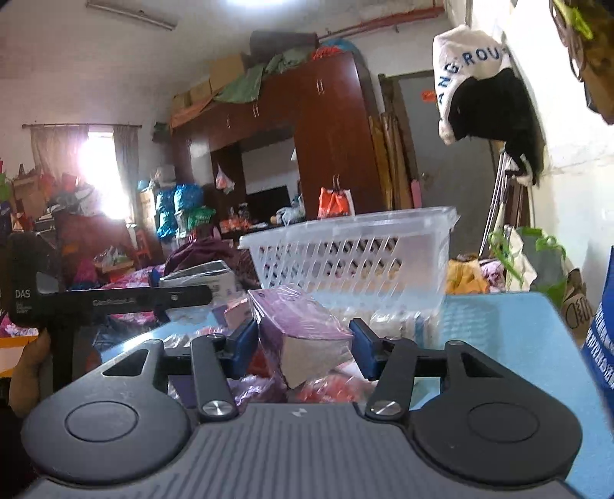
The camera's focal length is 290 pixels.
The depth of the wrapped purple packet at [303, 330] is 12 cm.
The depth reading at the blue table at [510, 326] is 25 cm.
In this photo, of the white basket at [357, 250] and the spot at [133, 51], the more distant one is the spot at [133, 51].
